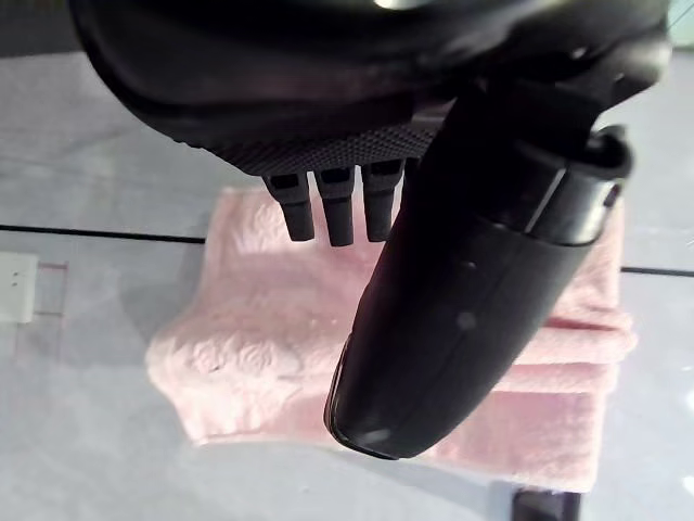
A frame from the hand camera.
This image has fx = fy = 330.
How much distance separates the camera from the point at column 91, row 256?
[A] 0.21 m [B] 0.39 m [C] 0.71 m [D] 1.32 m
B
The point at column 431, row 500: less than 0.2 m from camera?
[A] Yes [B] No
B
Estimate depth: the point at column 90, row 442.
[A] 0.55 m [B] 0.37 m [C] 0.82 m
B
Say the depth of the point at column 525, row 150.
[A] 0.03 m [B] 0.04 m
B
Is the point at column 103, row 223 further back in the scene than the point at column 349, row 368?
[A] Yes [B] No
A
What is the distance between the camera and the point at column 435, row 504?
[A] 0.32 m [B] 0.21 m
A
